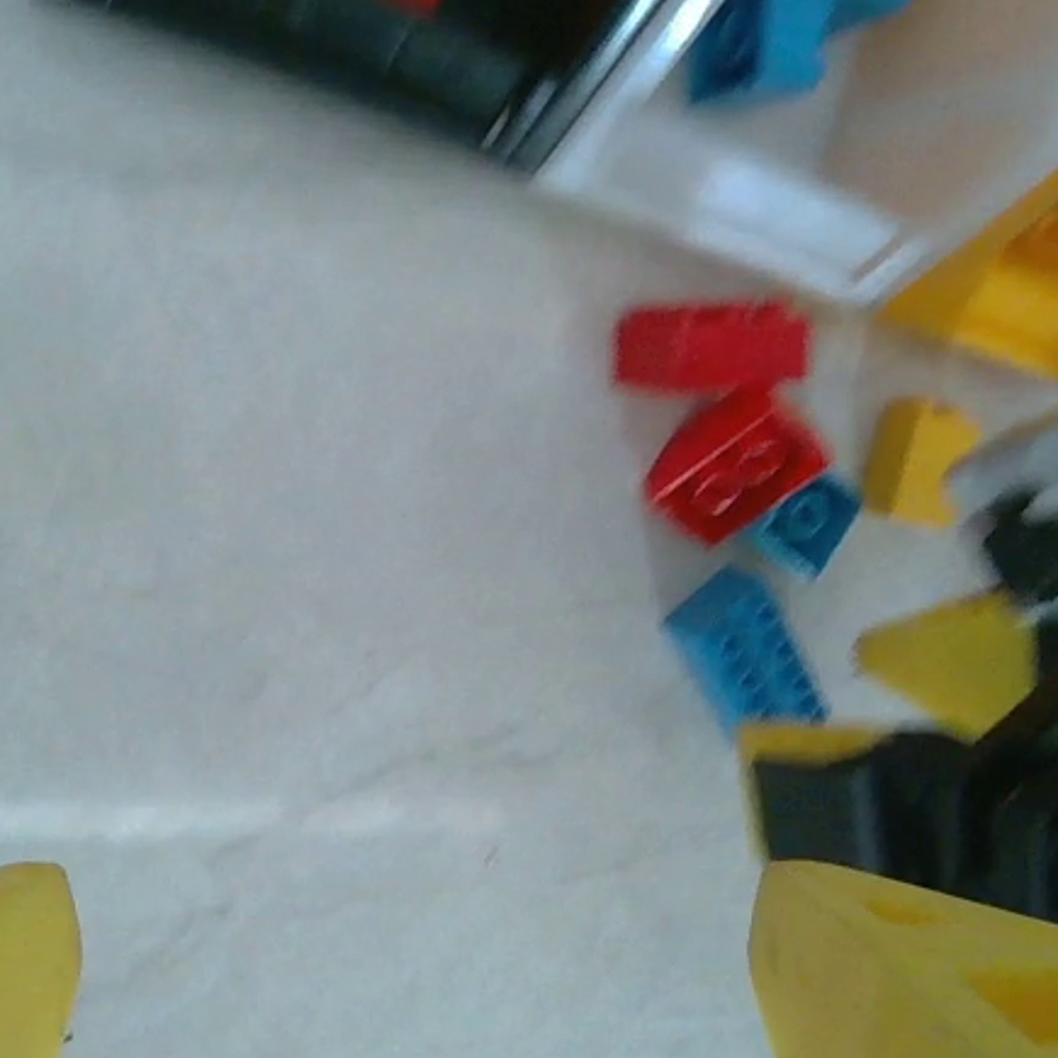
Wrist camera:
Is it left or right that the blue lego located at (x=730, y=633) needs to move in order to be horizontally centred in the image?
left
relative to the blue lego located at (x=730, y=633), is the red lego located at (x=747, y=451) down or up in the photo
up
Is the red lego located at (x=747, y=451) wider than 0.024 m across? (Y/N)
Y
